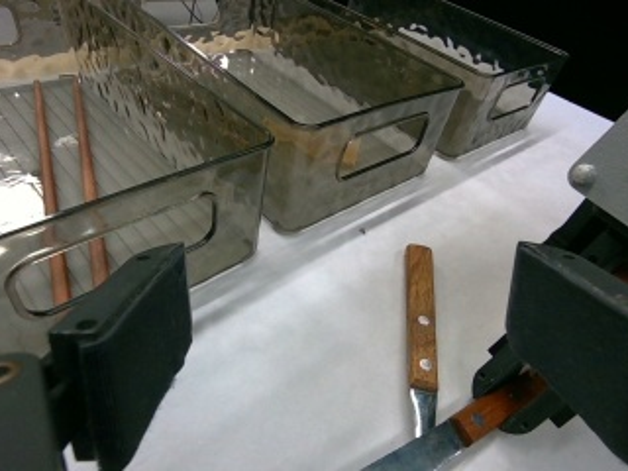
If I'm looking through this camera, how far away is the knife located at (450,436)?
Answer: 179mm
If I'm looking through this camera, how far away is the surface at (134,75)?
Answer: 284mm
If I'm looking through this camera, how far away is the surface at (450,32)?
Answer: 479mm
If I'm looking through this camera, how far away is the surface at (130,281)?
Answer: 76mm
If I'm looking through this camera, how far away is the surface at (163,326)?
Answer: 81mm
If I'm looking through this camera, how far away is the surface at (85,57)?
Answer: 336mm
Need to know the nearer one: the surface at (181,73) or the surface at (38,285).
Answer: The surface at (38,285)
Distance between the surface at (181,73) and the knife located at (450,436) please
Answer: 228mm
